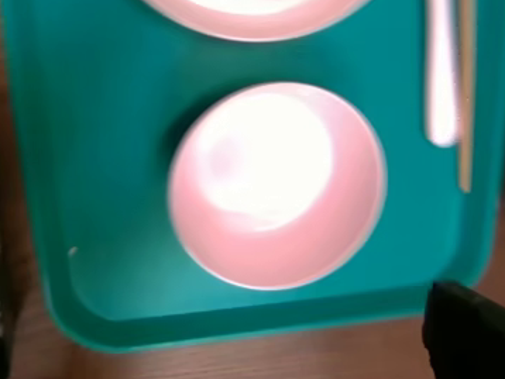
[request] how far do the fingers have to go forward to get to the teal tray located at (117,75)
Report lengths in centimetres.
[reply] 18.5
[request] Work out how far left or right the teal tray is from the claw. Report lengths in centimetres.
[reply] 5.3 to the left
